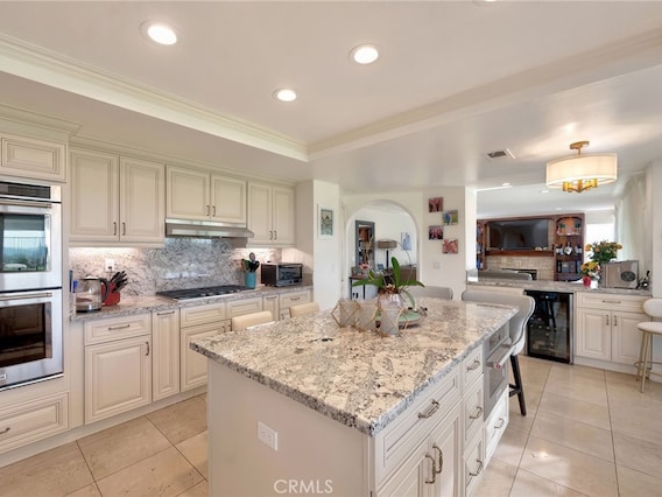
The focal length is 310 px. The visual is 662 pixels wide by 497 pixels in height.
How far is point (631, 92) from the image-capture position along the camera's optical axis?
1.93 metres

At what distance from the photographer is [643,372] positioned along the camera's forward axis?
3.15 meters

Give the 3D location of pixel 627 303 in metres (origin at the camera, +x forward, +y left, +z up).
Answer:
(3.53, -3.17, -0.59)

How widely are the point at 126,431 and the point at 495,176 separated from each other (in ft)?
14.8

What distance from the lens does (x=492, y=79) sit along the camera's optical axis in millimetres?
1960

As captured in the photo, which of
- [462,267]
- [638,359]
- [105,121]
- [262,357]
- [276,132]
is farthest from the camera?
[462,267]

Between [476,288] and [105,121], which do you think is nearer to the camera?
[105,121]

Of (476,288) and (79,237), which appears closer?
(79,237)

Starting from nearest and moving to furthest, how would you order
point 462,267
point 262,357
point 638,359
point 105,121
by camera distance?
point 262,357 → point 105,121 → point 638,359 → point 462,267

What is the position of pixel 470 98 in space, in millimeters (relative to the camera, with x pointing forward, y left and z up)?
(2096, -904, 981)

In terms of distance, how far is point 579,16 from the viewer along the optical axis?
1.45m

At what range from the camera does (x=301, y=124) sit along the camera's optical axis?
2.56 m

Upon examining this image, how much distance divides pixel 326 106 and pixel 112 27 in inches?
51.0

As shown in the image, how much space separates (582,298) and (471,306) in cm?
223

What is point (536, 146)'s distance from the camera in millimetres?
2804

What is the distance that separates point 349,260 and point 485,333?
503 centimetres

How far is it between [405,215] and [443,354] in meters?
7.86

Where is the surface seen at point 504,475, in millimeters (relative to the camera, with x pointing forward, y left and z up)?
(1950, -1040, -1372)

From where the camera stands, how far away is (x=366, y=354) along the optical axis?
1390mm

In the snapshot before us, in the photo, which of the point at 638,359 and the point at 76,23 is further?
the point at 638,359

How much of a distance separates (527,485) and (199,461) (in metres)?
1.98

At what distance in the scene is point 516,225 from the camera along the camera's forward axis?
30.4 feet

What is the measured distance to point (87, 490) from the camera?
1.71 meters
